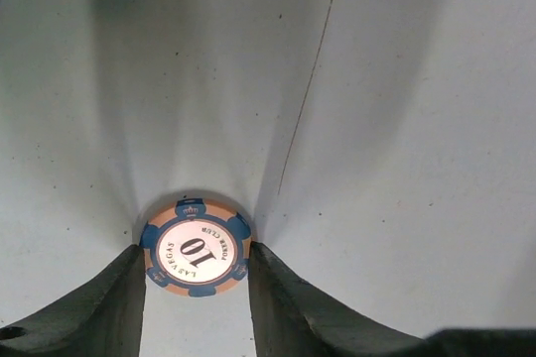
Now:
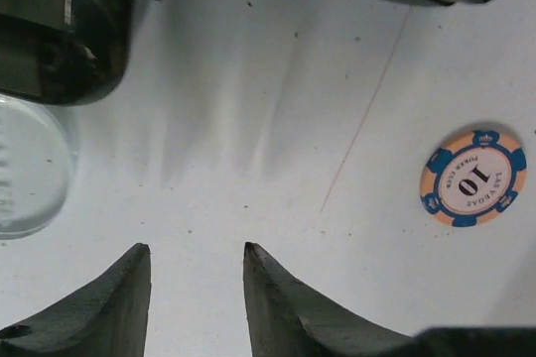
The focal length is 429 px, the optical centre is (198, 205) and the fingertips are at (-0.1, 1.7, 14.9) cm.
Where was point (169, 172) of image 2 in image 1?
[83, 167]
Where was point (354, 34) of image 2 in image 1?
out of view
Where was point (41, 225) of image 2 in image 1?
out of view
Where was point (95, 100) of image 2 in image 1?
out of view
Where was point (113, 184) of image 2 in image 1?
[22, 190]
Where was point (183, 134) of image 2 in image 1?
[89, 119]
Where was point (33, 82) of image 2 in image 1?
out of view
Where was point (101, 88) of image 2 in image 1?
out of view
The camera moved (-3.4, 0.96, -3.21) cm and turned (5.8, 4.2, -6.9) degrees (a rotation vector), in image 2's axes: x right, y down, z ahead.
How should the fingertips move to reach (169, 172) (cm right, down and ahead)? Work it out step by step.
Same point in image 1: (83, 167)
Lens distortion: small
With the camera's turn undone = (83, 167) rotated by (-5.8, -4.2, 6.9) degrees = (52, 194)
Parallax in x = 52 - 169 = -117 px
Pixels from centre = 52 - 198 = -146 px
Depth = (focal length * move right - pixels from centre * move ahead) / parallax = (429 * (-3.4) - (-146) * (-3.21)) / (-117) = (-1458.6 - 468.66) / (-117) = -1927.26 / (-117) = 16.5 cm
Right of the camera = (x - centre x) * depth / focal length = (169 - 198) * 16.5 / 429 = -1.1 cm
Down from the camera = (y - centre y) * depth / focal length = (172 - 205) * 16.5 / 429 = -1.3 cm
Offset = (right, down, depth) - fingertips = (-1.1, -1.3, 16.5) - (-0.1, 1.7, 14.9) = (-1.0, -3.0, 1.6) cm
Between the fingers? no
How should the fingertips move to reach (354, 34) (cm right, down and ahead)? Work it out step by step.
Same point in image 1: out of view, so can't triangulate
Depth ~ 14.6 cm
Right of the camera = (x - centre x) * depth / focal length = (354 - 198) * 14.6 / 429 = 5.3 cm
Down from the camera = (y - centre y) * depth / focal length = (34 - 205) * 14.6 / 429 = -5.8 cm
Offset = (right, down, depth) - fingertips = (5.3, -5.8, 14.6) - (-0.1, 1.7, 14.9) = (5.4, -7.5, -0.3) cm
Between the fingers? no
